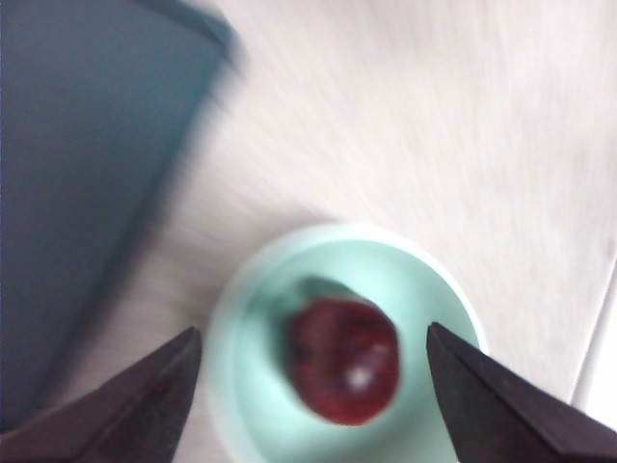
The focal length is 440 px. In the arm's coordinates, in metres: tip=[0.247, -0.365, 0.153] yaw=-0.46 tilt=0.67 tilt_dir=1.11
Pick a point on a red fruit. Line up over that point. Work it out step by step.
Red fruit: at (343, 357)
Going straight down, the gripper lands at: (318, 350)
Gap right in the image ~ 0.011 m
Gap up in the image ~ -0.002 m
Image right, in the arm's axes = (cos(yaw), sin(yaw)) = (cos(-0.46), sin(-0.46)) = (0.896, -0.444)
Image up, in the arm's axes = (-sin(yaw), cos(yaw)) = (0.444, 0.896)
Move = gap right * image right + gap up * image up = 0.011 * (0.896, -0.444) + (-0.002) * (0.444, 0.896) = (0.009, -0.007) m
New position = tip + move = (0.247, -0.365) + (0.009, -0.007) = (0.256, -0.372) m
Distance to move = sqrt(0.009**2 + (-0.007)**2) = 0.011 m
Already lined up (within 0.02 m)? 0.011 < 0.02, so yes
